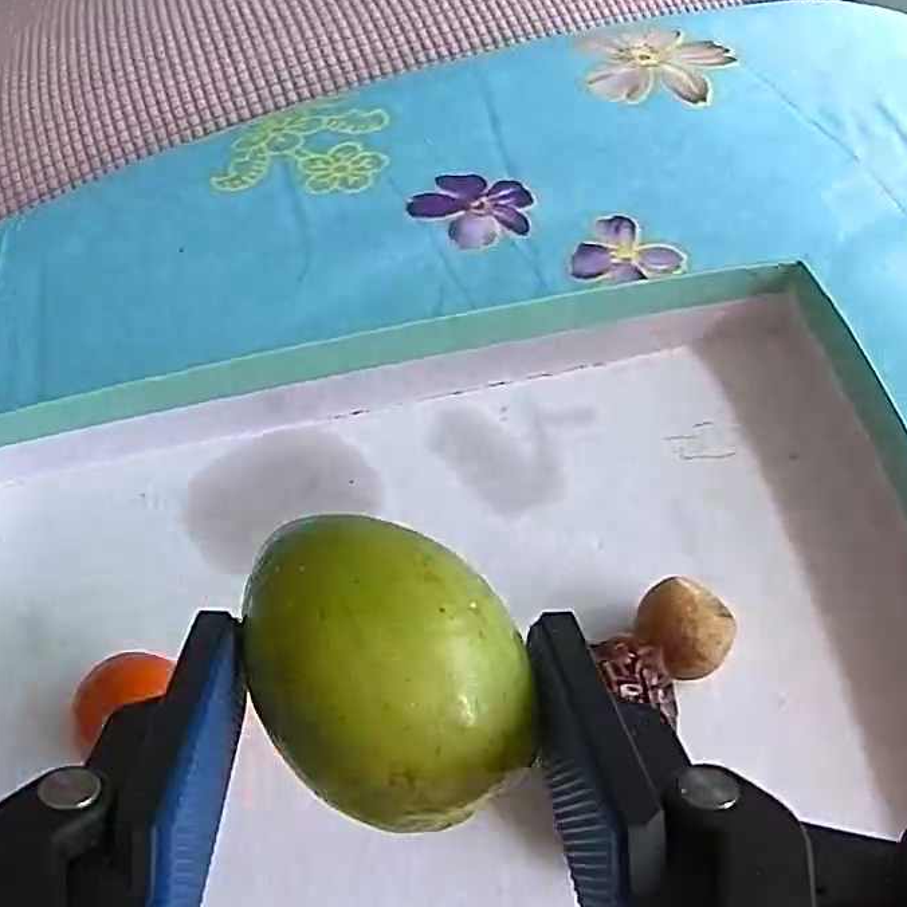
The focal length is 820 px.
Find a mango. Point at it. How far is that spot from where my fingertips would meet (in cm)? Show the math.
Where the fingertips would meet: at (384, 650), depth ≈ 12.9 cm
Mango: at (389, 690), depth ≈ 9.9 cm
Forward = object depth - fingertip depth = 9.9 - 12.9 = -3.0 cm
Right of the fingertips ≈ 0.0 cm
Down from the fingertips ≈ -0.3 cm
Straight-line distance = √(forward² + right² + down²) = √((-3.0)² + 0.0² + (-0.3)²) = 3.0 cm
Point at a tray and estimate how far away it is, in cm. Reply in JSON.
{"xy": [852, 375], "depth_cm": 21.6}
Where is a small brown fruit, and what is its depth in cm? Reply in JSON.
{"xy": [684, 625], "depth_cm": 18.3}
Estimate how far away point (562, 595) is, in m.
0.215
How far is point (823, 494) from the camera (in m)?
0.218
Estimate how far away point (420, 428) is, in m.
0.254
